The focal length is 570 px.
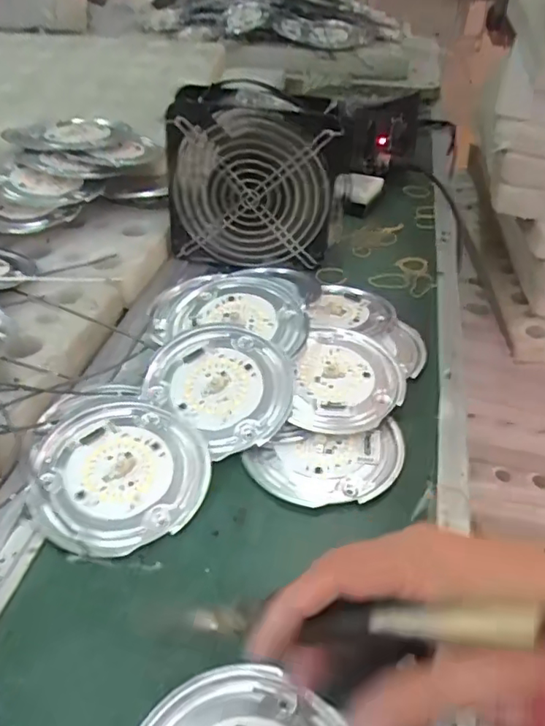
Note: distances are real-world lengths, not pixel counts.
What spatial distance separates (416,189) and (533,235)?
0.153 metres

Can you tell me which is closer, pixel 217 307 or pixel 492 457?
pixel 217 307

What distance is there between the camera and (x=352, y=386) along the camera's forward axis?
411 millimetres

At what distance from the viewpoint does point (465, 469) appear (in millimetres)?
369

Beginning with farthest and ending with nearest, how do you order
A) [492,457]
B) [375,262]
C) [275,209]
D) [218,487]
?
[492,457], [375,262], [275,209], [218,487]

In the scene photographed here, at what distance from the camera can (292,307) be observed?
0.452m

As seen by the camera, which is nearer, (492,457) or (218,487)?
(218,487)

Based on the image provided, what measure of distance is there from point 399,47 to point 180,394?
1.065 meters

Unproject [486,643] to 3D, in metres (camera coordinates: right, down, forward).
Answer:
(0.081, 0.106, 0.216)

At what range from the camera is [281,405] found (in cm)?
39.1

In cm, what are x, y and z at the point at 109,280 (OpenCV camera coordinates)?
(-14.1, -7.1, 49.1)

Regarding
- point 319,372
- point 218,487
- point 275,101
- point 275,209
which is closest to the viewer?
point 218,487

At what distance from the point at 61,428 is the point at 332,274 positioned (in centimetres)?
29.8

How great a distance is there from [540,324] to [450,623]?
1.981 feet

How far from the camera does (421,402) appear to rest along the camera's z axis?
0.413 metres

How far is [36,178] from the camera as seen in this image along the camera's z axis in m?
0.535

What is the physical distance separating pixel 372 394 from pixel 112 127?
16.56 inches

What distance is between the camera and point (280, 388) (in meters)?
0.399

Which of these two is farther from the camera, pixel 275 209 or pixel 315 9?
pixel 315 9

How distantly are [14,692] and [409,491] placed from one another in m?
0.233

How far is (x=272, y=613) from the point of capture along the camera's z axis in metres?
0.233

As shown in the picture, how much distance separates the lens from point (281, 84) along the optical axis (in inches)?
43.54

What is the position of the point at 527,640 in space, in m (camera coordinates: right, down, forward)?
(0.095, 0.104, 0.213)
